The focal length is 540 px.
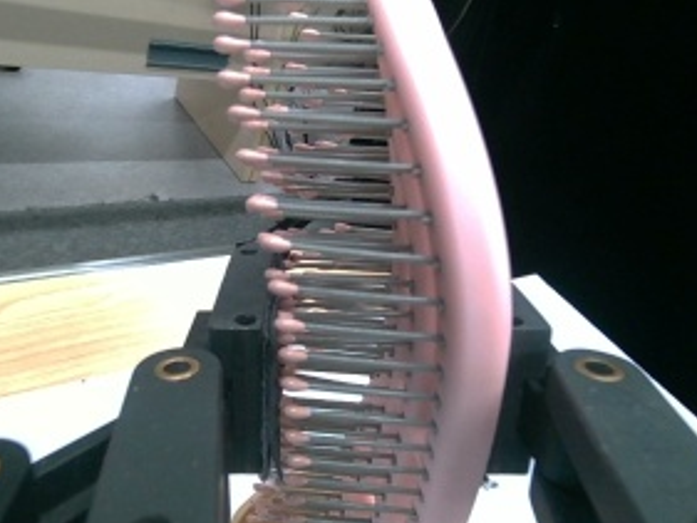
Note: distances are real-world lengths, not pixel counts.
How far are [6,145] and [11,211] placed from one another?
0.29m

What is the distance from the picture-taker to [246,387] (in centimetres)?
8.2

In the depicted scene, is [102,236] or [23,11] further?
[102,236]

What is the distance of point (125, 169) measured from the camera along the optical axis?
4.874 feet

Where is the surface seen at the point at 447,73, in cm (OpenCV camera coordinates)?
(1.4, -2.6, 7.6)

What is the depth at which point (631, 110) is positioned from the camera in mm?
1154

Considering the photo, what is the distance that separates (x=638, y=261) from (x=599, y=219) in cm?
12.3

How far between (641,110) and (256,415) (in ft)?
4.13

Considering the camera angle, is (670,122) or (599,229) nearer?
(670,122)

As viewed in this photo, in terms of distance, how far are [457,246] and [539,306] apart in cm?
42.4

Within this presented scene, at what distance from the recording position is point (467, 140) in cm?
7.3

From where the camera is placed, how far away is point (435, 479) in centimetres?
7.9

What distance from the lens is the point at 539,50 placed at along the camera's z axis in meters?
1.31

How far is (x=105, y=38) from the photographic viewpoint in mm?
1154

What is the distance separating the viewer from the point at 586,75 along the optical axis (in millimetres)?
1229

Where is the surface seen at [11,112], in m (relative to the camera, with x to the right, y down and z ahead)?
(-0.994, -0.438, 1.485)

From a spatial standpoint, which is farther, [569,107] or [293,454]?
[569,107]

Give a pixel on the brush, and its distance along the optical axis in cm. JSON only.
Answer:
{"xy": [450, 241], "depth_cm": 7.2}
